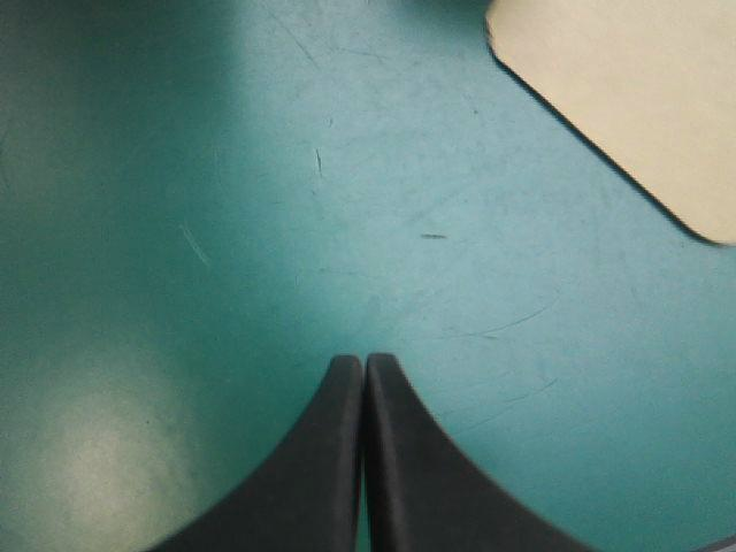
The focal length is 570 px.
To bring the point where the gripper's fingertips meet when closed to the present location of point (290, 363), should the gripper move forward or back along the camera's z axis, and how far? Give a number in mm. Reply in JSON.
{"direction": "forward", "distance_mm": 76}

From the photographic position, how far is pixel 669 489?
18.9 cm

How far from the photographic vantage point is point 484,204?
0.208 meters

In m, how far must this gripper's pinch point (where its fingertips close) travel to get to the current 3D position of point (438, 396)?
0.080

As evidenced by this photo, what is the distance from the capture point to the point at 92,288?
20.1 centimetres

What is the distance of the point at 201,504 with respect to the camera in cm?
18.7

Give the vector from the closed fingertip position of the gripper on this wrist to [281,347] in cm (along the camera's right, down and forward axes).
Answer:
(-3.0, 0.3, 7.7)

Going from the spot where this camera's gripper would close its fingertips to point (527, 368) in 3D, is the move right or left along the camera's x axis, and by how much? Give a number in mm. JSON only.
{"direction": "right", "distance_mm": 55}

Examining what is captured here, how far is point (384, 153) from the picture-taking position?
0.695 ft

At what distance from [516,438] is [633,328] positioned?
56 millimetres

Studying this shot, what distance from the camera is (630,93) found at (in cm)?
21.7

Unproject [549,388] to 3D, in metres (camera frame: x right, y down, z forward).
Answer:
(0.063, 0.048, 0.195)

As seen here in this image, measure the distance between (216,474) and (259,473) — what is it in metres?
0.127

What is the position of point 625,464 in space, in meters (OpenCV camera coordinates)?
(0.087, 0.072, 0.190)

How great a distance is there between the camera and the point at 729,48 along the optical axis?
0.726ft

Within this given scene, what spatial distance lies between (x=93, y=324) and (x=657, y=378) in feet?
0.637

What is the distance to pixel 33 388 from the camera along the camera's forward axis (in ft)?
0.635

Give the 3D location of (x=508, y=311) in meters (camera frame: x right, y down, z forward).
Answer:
(0.051, 0.022, 0.200)

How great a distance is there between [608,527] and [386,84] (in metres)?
0.172

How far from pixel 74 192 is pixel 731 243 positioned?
0.237m

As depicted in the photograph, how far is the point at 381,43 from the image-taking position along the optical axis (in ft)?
0.725

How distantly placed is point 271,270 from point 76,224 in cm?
7.2
